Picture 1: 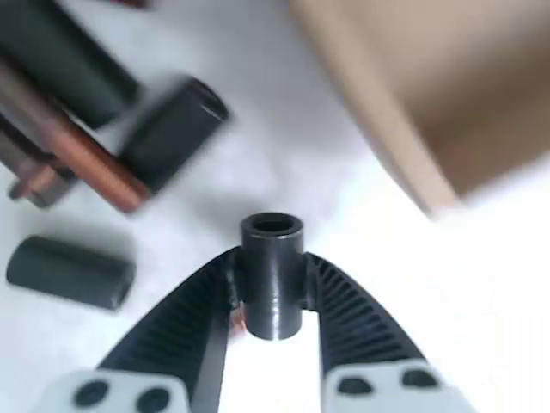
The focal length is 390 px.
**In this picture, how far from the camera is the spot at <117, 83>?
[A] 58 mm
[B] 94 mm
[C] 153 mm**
B

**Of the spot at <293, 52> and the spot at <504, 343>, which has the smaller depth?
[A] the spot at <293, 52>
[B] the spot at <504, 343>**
A

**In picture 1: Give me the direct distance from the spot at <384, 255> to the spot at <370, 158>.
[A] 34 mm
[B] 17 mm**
A

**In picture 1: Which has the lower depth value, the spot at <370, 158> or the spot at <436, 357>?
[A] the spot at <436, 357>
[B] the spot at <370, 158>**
B

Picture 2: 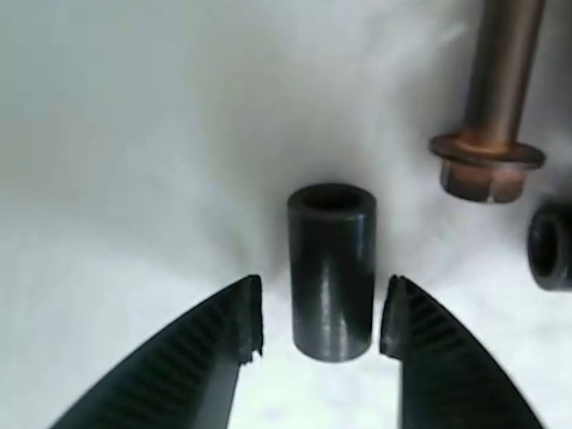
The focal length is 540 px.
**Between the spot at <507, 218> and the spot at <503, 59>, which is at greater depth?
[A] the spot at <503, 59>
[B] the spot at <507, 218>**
B

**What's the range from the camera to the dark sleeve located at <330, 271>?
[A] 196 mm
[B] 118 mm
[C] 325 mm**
B

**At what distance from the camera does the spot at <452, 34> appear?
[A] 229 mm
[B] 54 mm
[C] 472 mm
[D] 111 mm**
D

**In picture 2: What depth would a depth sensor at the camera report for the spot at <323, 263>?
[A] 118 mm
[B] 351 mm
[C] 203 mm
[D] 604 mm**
A

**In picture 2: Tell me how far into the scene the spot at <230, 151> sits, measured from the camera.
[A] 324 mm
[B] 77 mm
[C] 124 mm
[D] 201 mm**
C

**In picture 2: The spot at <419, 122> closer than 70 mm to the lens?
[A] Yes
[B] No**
B

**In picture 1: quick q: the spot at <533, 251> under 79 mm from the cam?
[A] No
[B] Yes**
A

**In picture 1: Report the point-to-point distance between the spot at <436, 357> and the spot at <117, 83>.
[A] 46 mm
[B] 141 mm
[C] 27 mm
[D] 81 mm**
B

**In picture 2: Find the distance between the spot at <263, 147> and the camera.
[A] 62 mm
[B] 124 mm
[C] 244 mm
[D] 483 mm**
B

